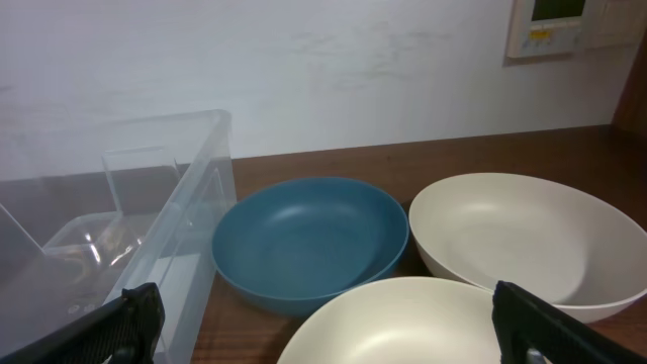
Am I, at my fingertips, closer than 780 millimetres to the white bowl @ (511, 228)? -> Yes.
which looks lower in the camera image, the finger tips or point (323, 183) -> The finger tips.
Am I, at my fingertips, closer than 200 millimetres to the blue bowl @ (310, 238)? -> No.
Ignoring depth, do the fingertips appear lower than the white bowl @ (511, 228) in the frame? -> Yes.
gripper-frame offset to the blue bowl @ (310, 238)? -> 13 millimetres to the left, 154 millimetres down and 257 millimetres forward.
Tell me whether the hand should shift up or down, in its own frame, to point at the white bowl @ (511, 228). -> Down.
